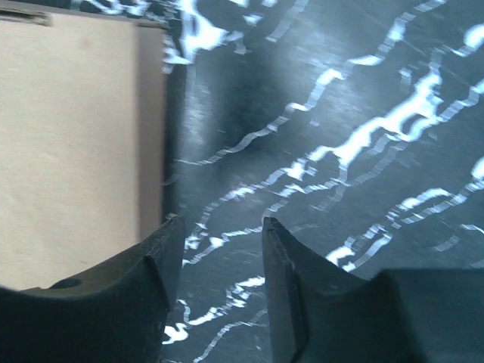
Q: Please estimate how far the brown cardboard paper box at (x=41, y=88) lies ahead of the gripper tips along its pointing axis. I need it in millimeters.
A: About 28 millimeters.
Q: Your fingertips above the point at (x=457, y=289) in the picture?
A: Yes.
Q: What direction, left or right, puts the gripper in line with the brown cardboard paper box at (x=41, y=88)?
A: My answer: left.
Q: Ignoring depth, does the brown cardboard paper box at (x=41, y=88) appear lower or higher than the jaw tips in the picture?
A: In the picture, the brown cardboard paper box at (x=41, y=88) appears higher than the jaw tips.
